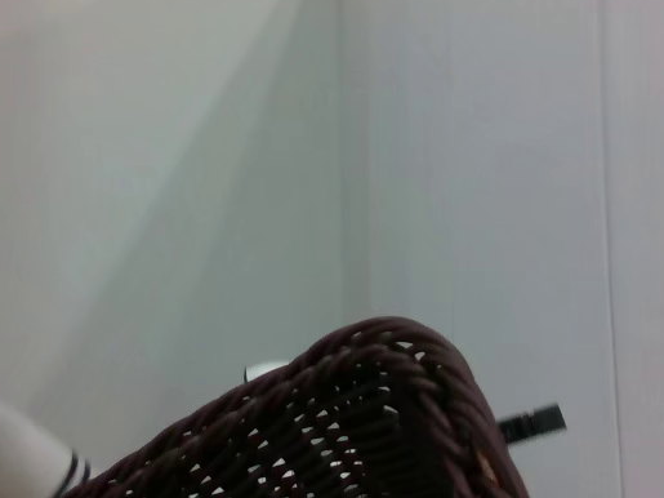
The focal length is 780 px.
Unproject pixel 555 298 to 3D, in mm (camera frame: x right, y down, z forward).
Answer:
(247, 55, 865)

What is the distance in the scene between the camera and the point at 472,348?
101.7 cm

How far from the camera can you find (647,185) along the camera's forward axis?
0.739 meters

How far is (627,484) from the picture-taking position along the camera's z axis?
771 mm

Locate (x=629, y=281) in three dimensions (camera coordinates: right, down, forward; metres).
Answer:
(0.289, 0.032, 0.761)

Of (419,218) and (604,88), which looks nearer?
(604,88)

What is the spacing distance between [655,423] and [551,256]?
8.49 inches

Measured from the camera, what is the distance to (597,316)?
0.802m

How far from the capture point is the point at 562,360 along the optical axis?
0.854m

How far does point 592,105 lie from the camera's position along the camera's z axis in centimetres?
81.0

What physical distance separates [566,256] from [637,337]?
5.03 inches

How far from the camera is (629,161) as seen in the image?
760 mm

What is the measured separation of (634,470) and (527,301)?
0.732ft

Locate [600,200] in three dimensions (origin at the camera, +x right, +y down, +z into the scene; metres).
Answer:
(0.274, -0.050, 0.799)

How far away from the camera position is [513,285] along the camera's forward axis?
93.5cm

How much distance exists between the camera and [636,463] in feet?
2.486

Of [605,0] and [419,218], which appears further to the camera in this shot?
[419,218]

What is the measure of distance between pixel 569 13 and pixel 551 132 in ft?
0.419

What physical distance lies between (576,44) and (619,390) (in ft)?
1.193

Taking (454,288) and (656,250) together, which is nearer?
(656,250)

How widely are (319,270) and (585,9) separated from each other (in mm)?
747
